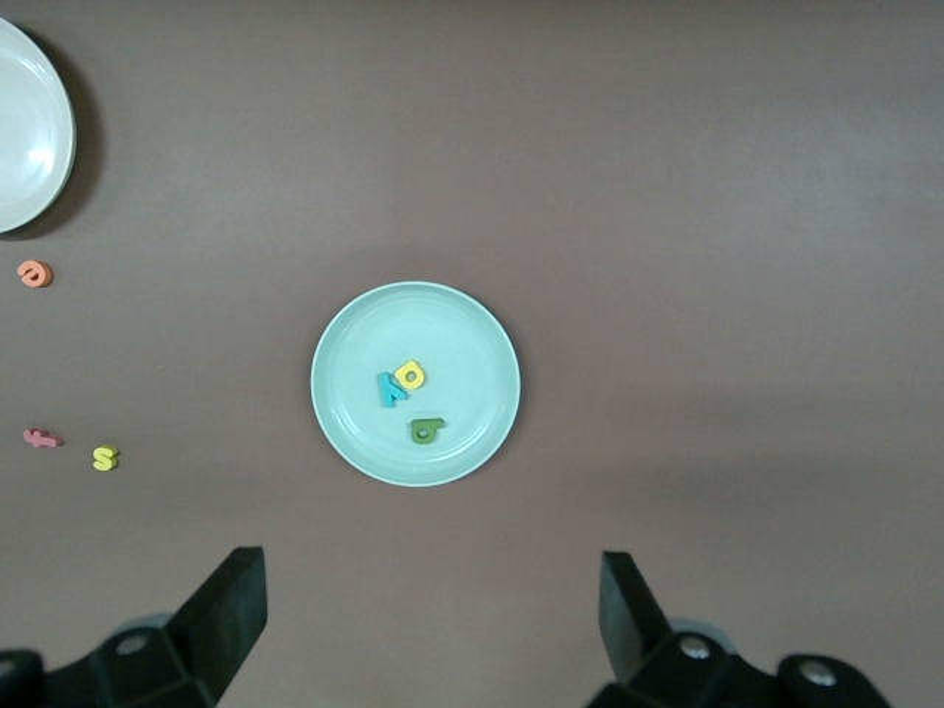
the blue plate @ (431, 325) breadth	19.9 cm.
